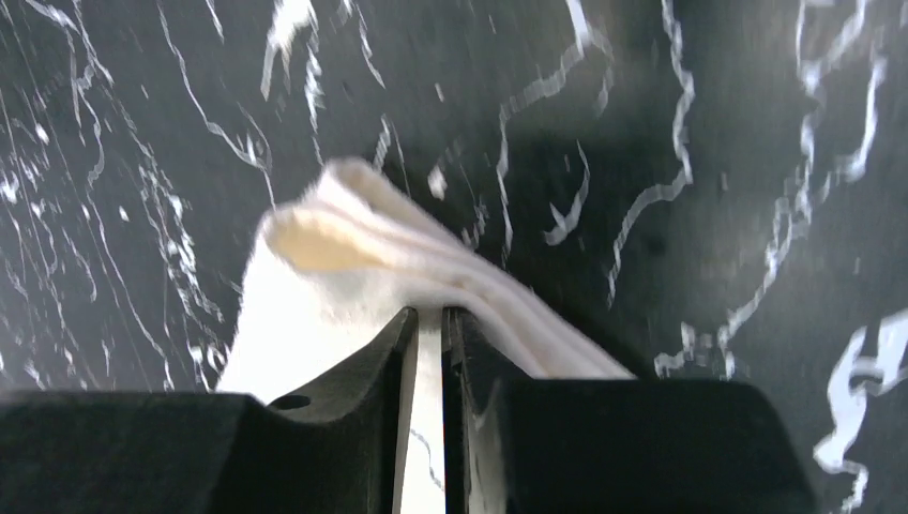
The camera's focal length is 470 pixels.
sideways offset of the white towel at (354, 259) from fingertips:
left 2.3 centimeters
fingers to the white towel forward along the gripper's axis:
1.4 centimeters
